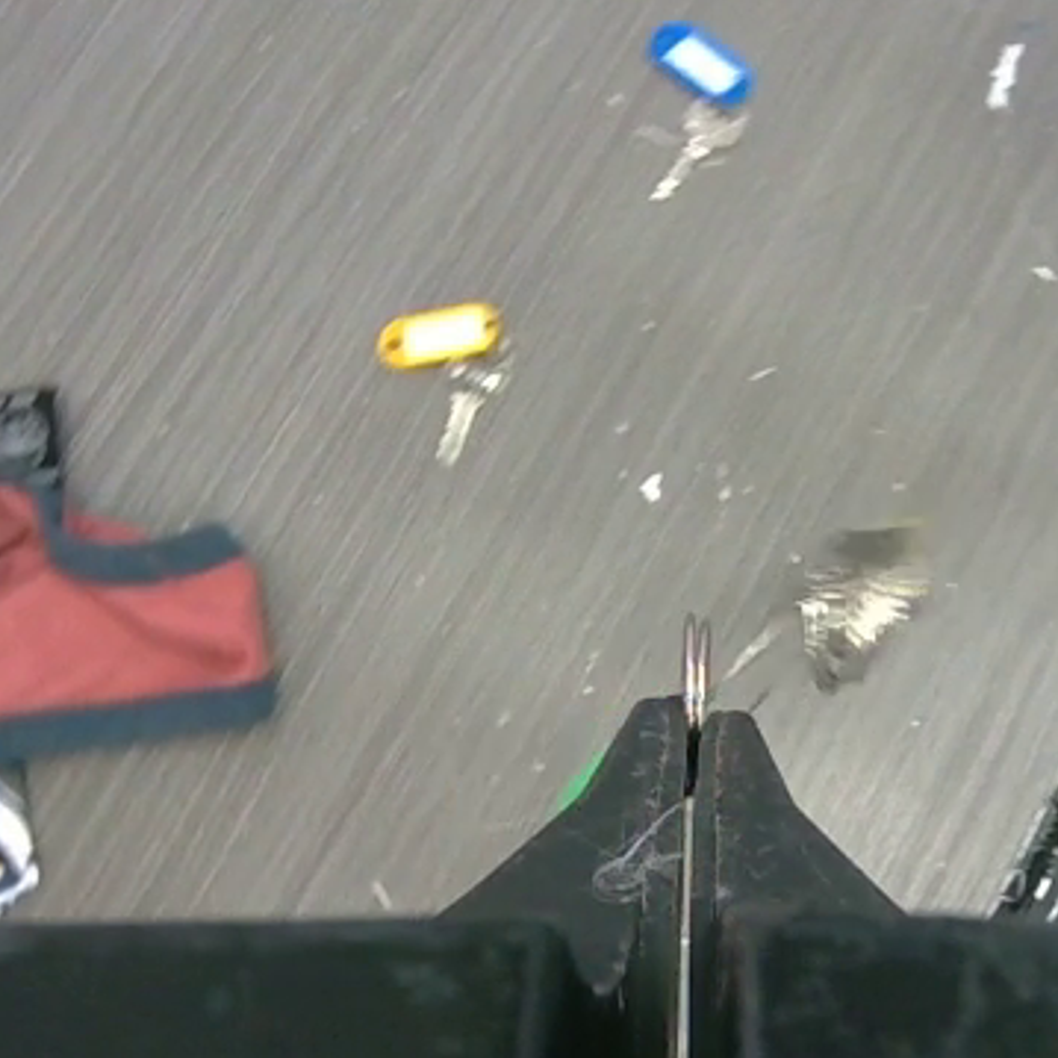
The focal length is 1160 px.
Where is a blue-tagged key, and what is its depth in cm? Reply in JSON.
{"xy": [688, 54], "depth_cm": 48.4}
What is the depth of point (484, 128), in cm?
48.2
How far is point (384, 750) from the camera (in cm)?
43.5
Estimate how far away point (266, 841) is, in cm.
42.8
